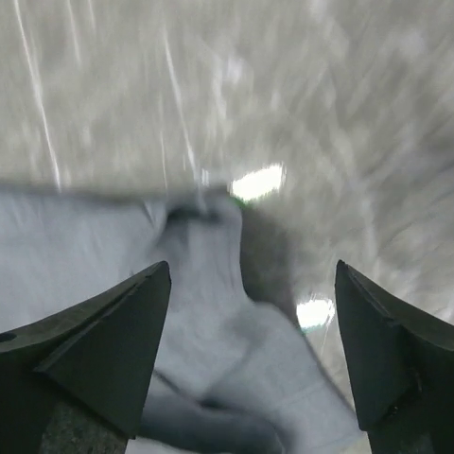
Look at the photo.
How far is the grey cloth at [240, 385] from the end effector fingertips?
=> 0.157 metres.
